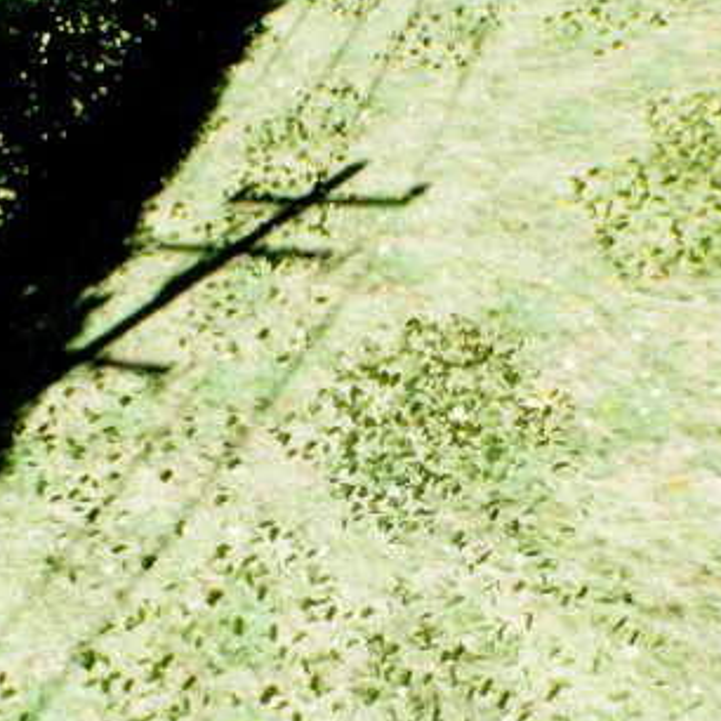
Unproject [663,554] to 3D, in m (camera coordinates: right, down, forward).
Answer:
(1.70, 1.09, 4.01)

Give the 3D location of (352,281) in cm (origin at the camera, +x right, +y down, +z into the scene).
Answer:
(-5, -61, 663)

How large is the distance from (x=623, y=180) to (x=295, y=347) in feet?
9.93

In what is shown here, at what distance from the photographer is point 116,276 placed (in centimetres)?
782

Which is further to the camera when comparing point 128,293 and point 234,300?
point 128,293

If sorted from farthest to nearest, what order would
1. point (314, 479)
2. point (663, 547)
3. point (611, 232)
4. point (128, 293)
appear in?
point (128, 293) → point (611, 232) → point (314, 479) → point (663, 547)

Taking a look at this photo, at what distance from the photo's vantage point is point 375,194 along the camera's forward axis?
7.45 m

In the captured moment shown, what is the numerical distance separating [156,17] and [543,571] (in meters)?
9.40

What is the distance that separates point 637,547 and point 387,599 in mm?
1486

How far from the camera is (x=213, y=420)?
5928mm

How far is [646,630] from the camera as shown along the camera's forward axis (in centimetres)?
373

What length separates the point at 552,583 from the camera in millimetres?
4089

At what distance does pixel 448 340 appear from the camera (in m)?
5.67

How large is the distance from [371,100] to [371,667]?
6449 millimetres

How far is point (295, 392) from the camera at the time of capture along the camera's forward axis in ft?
19.3

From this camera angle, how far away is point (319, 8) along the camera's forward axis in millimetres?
10907

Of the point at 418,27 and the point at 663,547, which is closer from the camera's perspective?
the point at 663,547

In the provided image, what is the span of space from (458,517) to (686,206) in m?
3.14

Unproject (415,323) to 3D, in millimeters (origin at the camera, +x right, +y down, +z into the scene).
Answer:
(447, -240, 5999)

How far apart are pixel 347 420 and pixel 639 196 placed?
2.94m

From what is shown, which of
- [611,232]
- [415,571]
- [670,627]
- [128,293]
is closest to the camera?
[670,627]

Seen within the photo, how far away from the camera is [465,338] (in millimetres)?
5626

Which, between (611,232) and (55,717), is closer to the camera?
(55,717)
